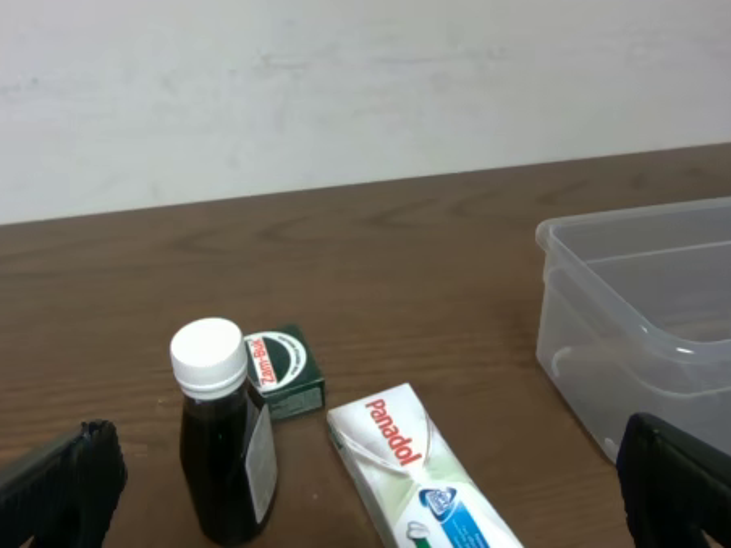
- Where should a robot be, left or right of the white cap @ <209, 348>, to pull it away from the side edge of the picture it's nearest?
- Right
- Which way, right or left, is the correct direction to pan the camera to centre the white cap @ <209, 348>?
- Left
- The bottle @ <227, 450> sits toward which compass direction, east or west, if this photo was taken with the camera level and looking north?
- West
